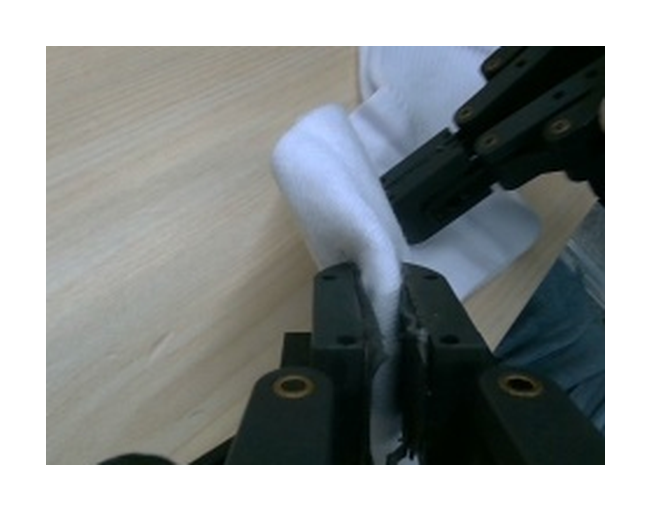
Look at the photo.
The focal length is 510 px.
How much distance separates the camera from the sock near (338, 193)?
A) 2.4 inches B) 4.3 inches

B)

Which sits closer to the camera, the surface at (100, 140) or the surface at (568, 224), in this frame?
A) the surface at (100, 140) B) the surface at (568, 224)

A)

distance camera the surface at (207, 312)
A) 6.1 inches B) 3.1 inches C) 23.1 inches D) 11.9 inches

A)

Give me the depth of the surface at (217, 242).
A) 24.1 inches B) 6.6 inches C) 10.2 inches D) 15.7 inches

B)

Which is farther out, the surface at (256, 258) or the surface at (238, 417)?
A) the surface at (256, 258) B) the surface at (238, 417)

A)

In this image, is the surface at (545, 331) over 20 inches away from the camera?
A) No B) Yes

A)

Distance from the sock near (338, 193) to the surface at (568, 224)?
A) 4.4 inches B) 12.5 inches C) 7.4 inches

C)

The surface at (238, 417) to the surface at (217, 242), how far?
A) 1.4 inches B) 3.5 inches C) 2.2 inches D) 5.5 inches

C)

